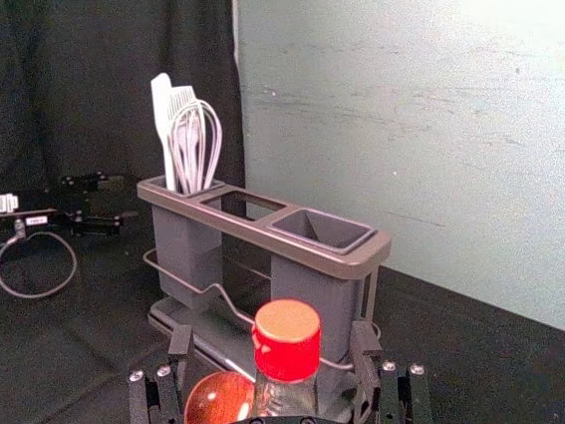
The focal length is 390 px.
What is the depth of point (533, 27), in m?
0.599
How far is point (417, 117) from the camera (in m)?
0.751
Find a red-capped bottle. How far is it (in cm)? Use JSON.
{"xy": [287, 329], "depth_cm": 16.5}
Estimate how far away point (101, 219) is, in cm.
45.7
